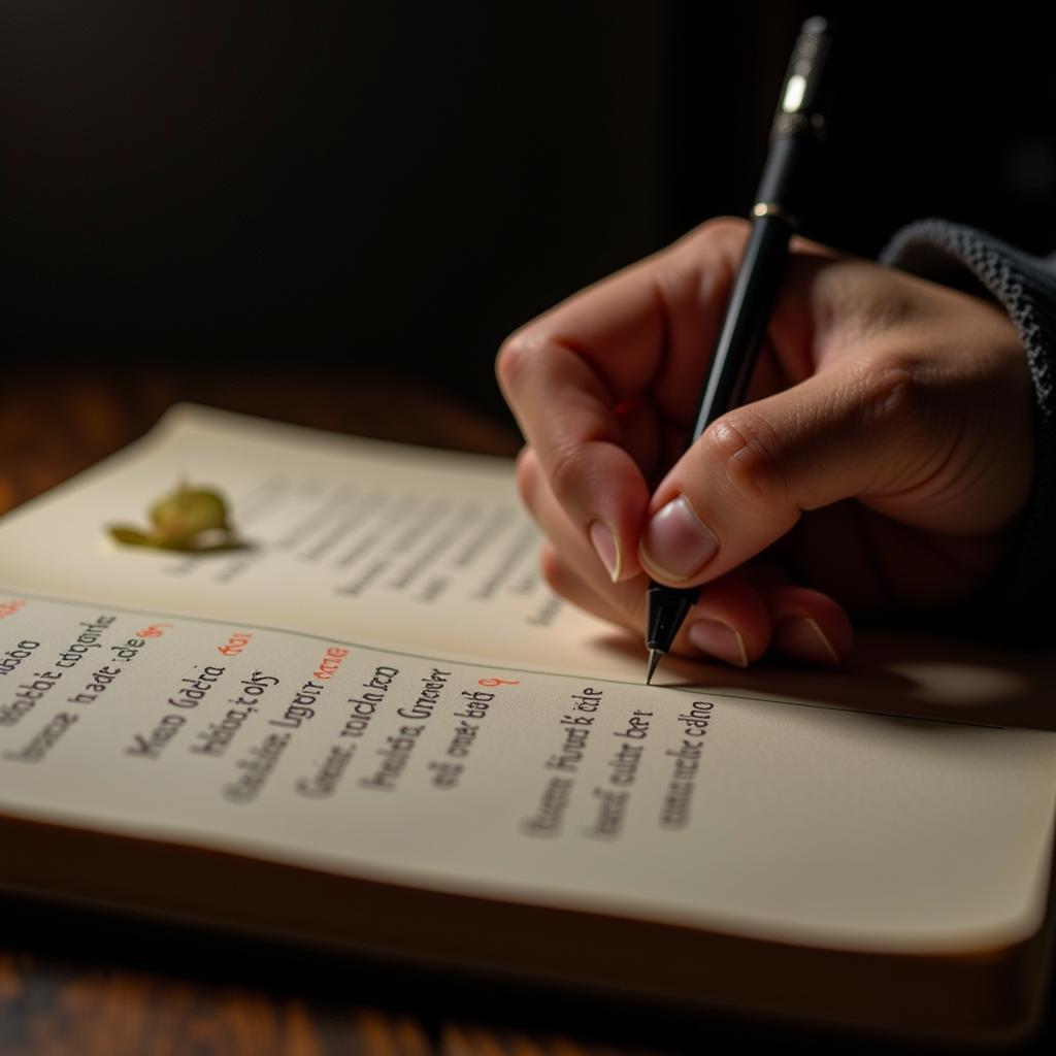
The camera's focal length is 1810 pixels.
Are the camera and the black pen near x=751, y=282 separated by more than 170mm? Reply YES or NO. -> YES
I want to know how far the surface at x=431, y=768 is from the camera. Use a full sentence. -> The z-distance from the camera to the surface at x=431, y=768 is 271mm.
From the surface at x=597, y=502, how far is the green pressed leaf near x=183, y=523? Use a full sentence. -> The vector from the surface at x=597, y=502 to the green pressed leaf near x=183, y=523 has a length of 102mm.
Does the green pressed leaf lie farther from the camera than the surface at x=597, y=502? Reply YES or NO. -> YES
